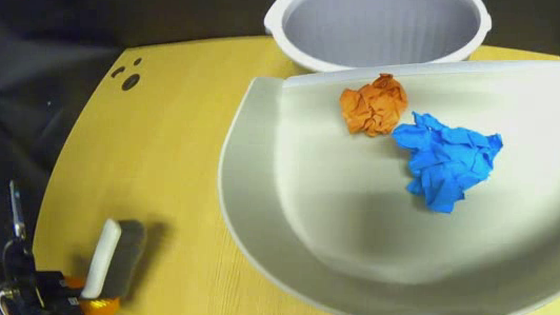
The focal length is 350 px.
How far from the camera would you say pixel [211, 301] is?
Its depth is about 44.7 centimeters.
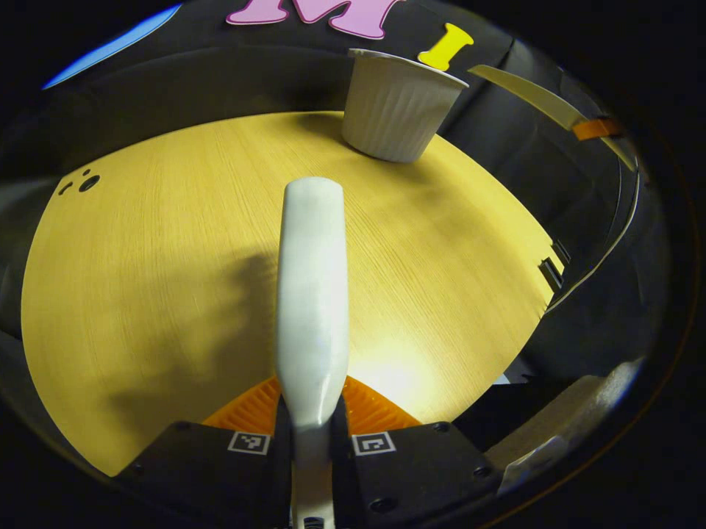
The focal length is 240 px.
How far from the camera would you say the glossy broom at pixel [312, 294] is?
Its depth is about 10.9 centimeters.
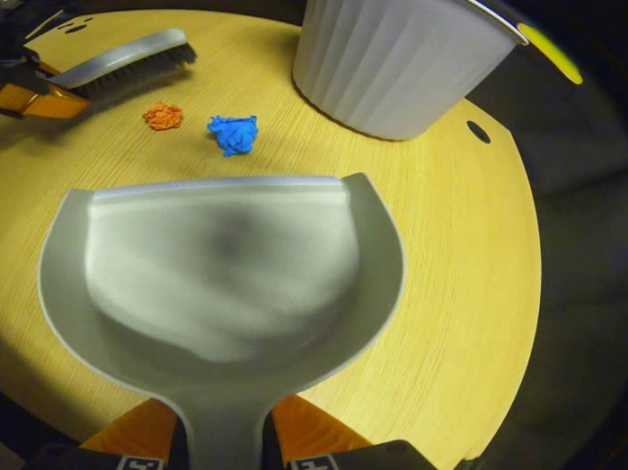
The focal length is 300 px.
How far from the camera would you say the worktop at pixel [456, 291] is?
Its depth is about 25.8 centimeters.
